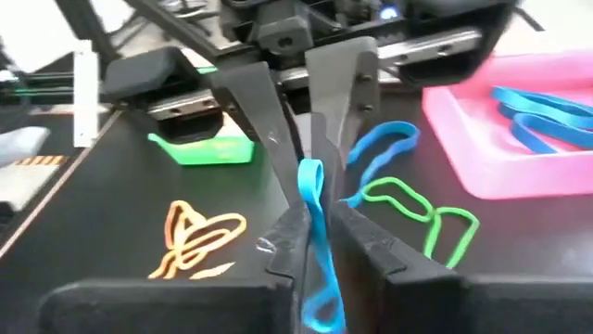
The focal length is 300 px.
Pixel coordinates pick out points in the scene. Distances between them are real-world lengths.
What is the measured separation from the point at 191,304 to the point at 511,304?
0.123ft

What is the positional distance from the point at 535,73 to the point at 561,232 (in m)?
0.22

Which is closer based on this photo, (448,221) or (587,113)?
(448,221)

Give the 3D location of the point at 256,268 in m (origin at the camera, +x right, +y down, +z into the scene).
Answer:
(-0.008, 0.021, 0.061)

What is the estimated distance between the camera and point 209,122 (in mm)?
189

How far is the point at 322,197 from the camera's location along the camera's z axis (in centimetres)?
12.1

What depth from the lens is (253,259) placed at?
0.213ft

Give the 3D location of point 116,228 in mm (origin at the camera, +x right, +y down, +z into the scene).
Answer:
(-190, 68, 319)

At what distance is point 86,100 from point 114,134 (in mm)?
60

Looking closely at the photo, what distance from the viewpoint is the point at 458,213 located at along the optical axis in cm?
29.0

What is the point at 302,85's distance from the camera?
0.509 feet

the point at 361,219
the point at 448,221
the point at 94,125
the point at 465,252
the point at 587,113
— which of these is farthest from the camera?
the point at 94,125

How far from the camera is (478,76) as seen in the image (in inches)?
15.02

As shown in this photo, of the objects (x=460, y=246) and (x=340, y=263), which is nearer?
(x=340, y=263)

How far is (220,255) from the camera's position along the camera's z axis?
28.5 cm

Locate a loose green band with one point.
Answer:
(408,209)

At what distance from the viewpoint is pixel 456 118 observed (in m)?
0.30

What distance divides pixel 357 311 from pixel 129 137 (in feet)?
1.45
